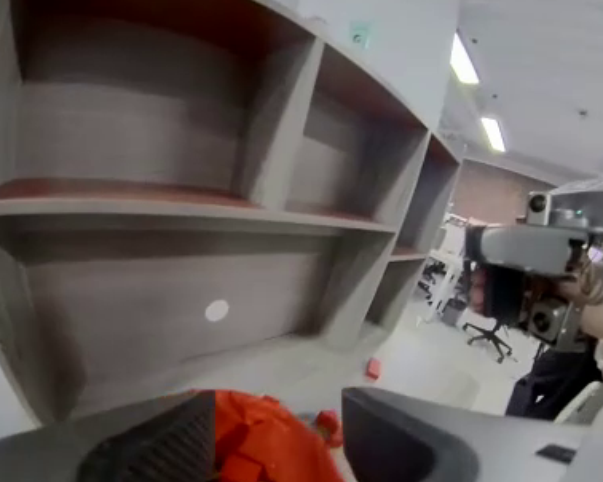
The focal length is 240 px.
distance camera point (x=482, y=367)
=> Its depth is about 76.6 inches.
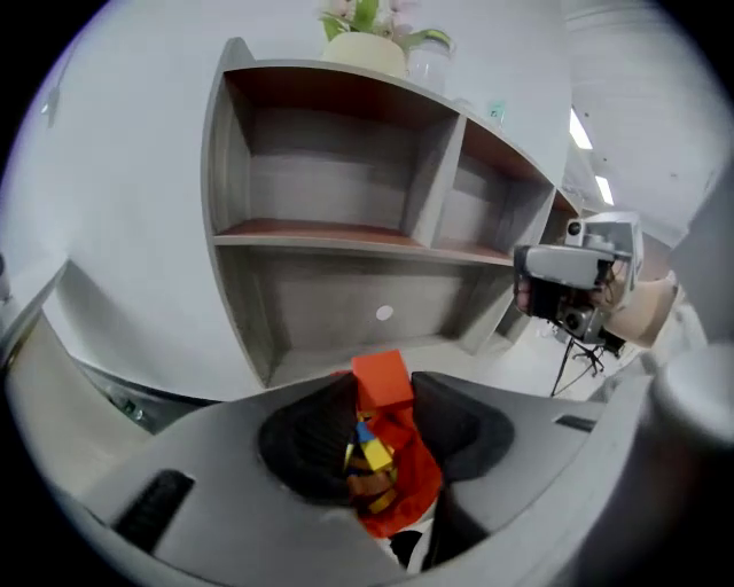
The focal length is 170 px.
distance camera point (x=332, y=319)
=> Its depth is about 17.0 inches.
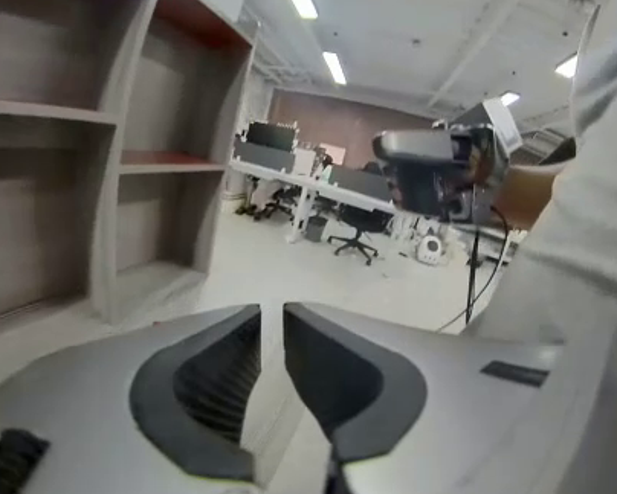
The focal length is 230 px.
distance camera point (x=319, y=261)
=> Its depth is about 99.7 inches.
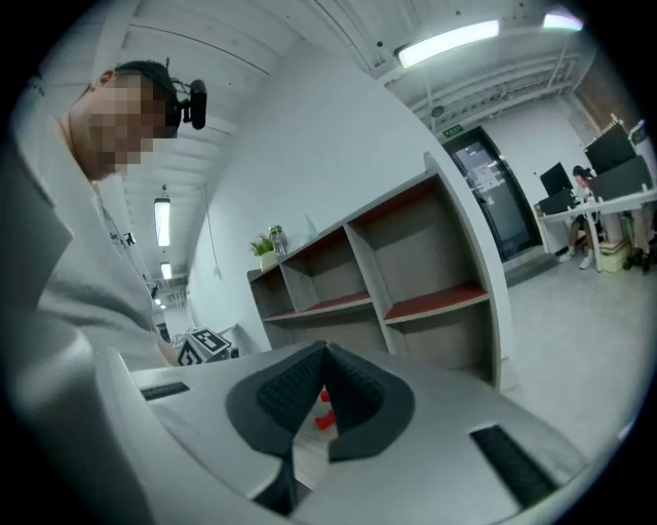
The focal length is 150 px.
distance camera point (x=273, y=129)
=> Its depth is about 28.4 inches.
